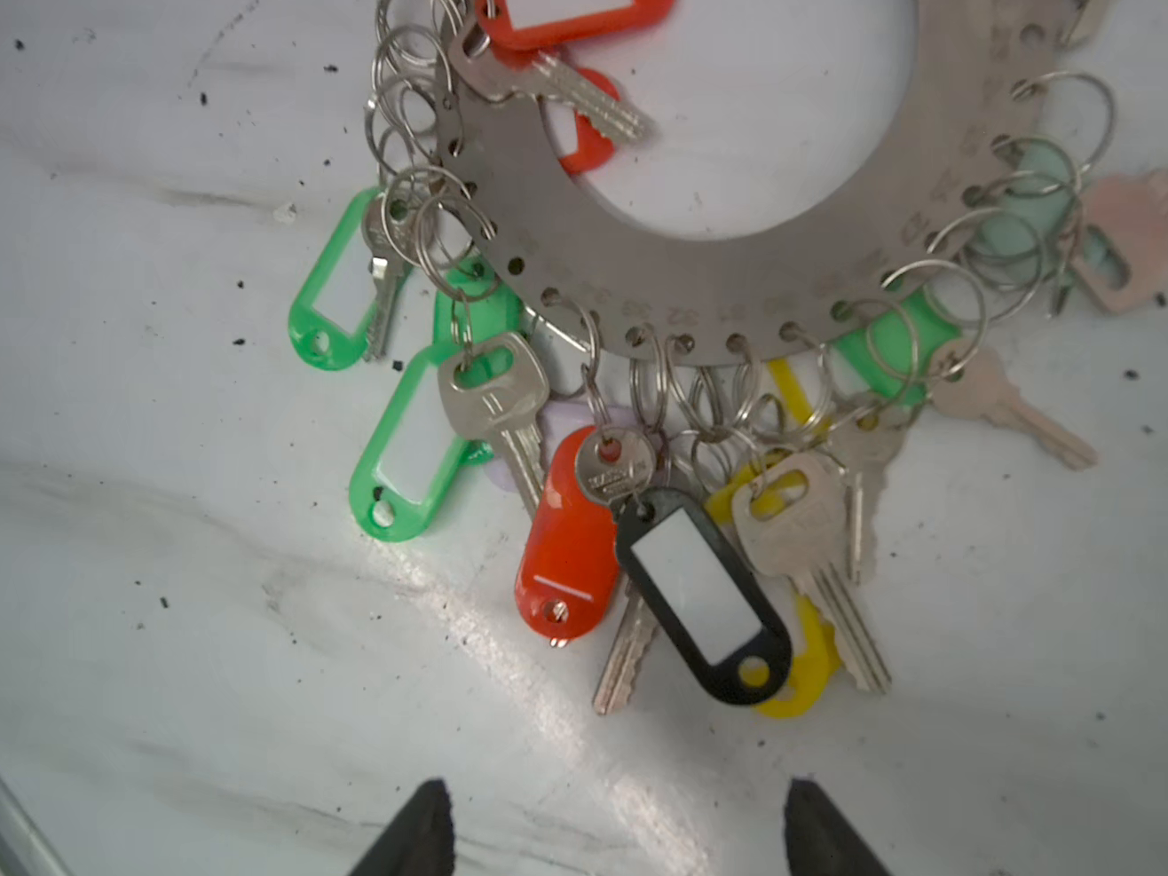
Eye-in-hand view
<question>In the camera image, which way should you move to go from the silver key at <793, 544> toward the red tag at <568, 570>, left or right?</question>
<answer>left</answer>
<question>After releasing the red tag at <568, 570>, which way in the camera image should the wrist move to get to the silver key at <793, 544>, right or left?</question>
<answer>right</answer>
